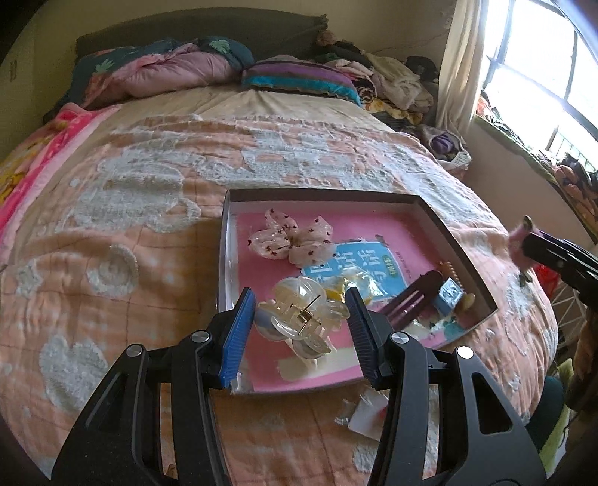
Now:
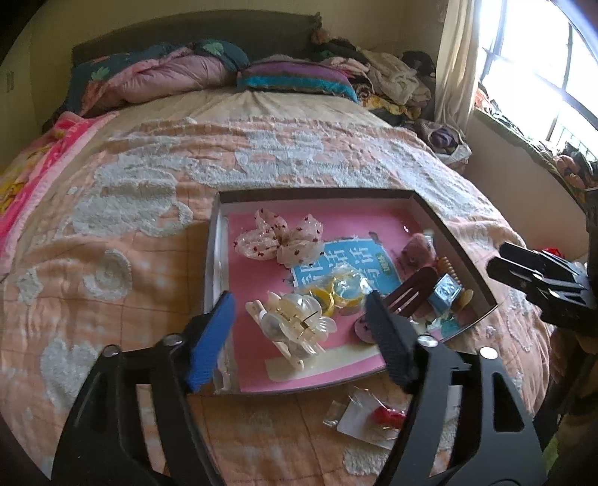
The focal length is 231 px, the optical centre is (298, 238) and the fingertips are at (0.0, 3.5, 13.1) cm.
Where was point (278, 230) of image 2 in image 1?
[288, 231]
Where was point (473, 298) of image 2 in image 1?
[475, 302]
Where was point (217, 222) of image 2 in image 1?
[227, 220]
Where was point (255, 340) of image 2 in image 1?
[267, 339]
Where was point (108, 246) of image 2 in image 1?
[114, 240]
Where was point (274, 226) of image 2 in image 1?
[284, 226]
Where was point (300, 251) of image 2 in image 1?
[314, 252]
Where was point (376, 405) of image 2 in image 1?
[385, 404]
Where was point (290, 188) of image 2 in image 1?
[299, 189]
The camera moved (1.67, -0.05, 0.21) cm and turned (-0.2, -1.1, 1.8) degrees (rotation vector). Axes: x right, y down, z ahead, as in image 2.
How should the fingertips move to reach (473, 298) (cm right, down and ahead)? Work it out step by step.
Same point in image 1: (475, 302)
Lens distortion: too large to triangulate
Depth by eye ≈ 22.2 cm
Right of the camera ≈ 22.1 cm
Down from the camera ≈ 7.6 cm
From the fingertips = (right, down, depth) - fingertips = (22.1, 7.6, 22.2) - (0.0, 3.5, 13.1) = (22.1, 4.1, 9.1) cm
Between the fingers? no
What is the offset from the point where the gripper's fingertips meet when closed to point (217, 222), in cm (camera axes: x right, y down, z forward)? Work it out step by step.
Same point in image 1: (227, 220)
Lens distortion: too large to triangulate
Depth by eye ≈ 25.2 cm
Right of the camera ≈ -9.2 cm
Down from the camera ≈ -1.8 cm
From the fingertips = (right, down, depth) - fingertips = (-9.2, -1.8, 25.2) - (0.0, 3.5, 13.1) = (-9.2, -5.3, 12.1) cm
Between the fingers? no
